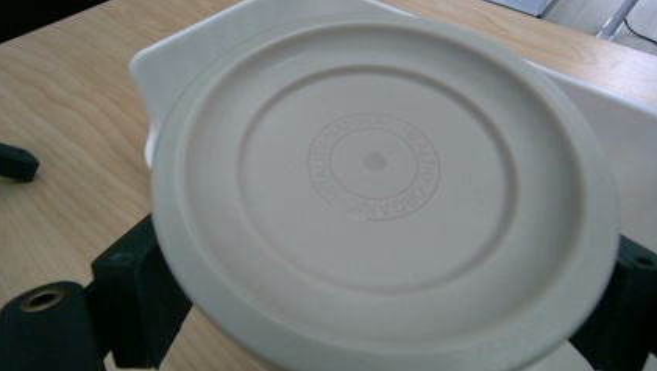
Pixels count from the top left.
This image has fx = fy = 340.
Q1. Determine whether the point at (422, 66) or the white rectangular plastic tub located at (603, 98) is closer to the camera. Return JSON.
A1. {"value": "point at (422, 66)"}

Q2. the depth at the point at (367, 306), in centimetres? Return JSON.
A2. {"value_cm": 6.1}

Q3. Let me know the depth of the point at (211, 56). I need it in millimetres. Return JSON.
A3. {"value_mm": 188}

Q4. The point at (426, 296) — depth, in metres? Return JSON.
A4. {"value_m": 0.062}

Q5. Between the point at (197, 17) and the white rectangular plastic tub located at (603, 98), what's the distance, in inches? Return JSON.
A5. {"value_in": 14.1}

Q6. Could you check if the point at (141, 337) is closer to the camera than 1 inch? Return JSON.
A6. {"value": false}

